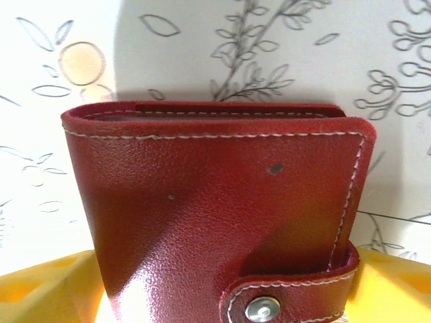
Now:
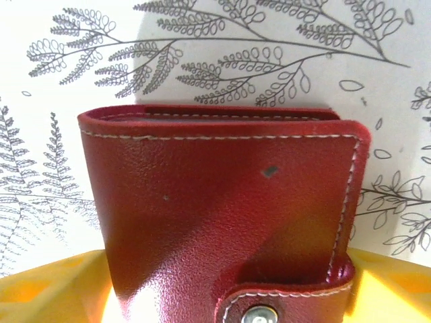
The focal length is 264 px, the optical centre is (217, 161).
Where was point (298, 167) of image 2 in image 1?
moved
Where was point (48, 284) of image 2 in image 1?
on the gripper
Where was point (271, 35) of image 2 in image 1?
out of view
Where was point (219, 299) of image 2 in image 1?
moved
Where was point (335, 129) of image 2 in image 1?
moved
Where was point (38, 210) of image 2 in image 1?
out of view
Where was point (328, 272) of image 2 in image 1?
moved
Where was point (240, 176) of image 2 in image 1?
moved
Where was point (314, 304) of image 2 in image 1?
moved
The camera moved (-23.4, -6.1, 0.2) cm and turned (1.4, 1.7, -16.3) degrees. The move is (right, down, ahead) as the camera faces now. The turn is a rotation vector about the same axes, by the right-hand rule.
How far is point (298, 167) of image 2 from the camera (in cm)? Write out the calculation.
In image 1: it moved, so can't triangulate
Depth ≈ 6.2 cm
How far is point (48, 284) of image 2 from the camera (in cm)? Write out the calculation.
In image 1: it moves with the camera, so can't triangulate
Depth ≈ 6.8 cm
